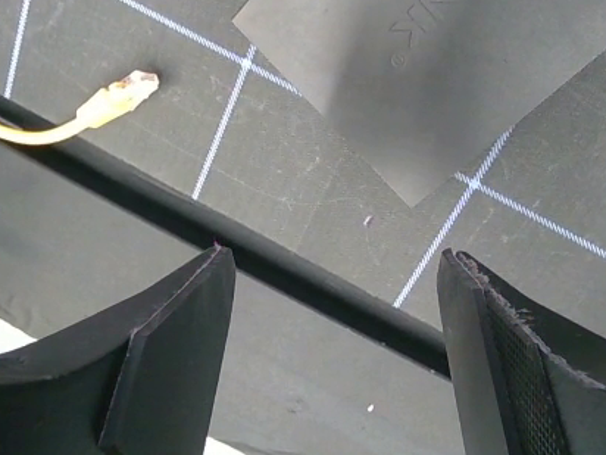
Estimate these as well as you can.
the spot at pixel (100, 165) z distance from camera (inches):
12
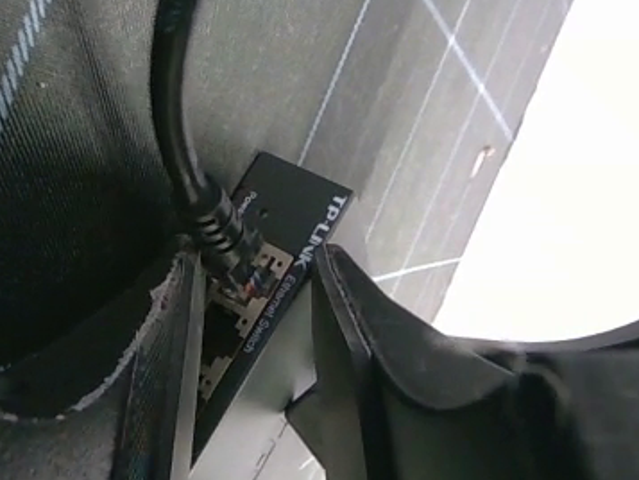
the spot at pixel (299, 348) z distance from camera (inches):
7
